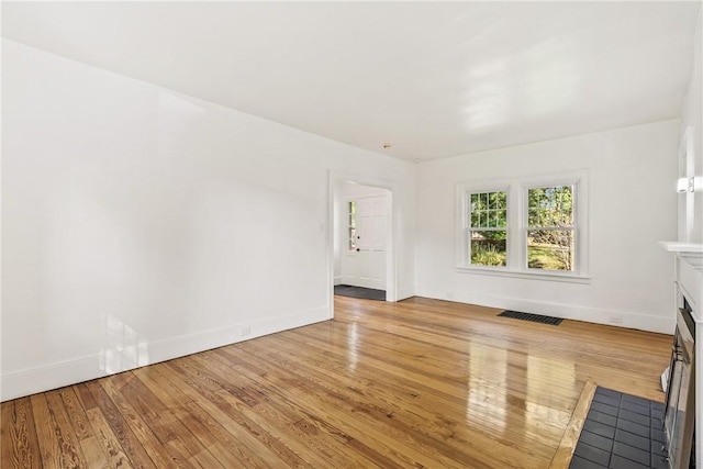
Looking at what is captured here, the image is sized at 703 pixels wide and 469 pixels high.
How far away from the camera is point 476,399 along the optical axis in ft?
8.34

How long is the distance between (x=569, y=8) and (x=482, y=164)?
3709 mm

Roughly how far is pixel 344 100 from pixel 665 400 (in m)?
3.66

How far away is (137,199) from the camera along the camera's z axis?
310 cm

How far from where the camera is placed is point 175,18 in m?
2.21

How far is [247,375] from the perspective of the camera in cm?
296

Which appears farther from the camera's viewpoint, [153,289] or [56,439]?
[153,289]

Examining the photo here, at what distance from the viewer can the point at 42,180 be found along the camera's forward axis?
2631 mm

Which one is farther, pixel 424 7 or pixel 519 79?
pixel 519 79

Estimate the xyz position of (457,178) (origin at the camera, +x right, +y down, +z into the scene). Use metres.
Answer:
(1.87, -0.99, 6.00)

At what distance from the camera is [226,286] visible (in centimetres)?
375

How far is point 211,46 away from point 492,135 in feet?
12.3

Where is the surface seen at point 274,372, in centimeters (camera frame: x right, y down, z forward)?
(-69, 123, 301)

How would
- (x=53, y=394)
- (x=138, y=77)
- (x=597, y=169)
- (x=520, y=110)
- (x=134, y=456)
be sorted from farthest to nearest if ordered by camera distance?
1. (x=597, y=169)
2. (x=520, y=110)
3. (x=138, y=77)
4. (x=53, y=394)
5. (x=134, y=456)

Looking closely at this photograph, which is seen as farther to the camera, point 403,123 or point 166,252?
point 403,123

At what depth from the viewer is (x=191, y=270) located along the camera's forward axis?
3469 millimetres

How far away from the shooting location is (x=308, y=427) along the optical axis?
2.17 m

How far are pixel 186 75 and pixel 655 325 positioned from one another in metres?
5.93

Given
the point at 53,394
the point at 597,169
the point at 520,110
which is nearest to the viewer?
the point at 53,394

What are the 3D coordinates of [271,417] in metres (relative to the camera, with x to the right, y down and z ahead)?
(-0.54, 1.23, 2.28)

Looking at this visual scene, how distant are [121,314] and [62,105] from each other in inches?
70.3

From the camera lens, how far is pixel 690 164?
108 inches

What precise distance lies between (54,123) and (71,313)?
152 centimetres
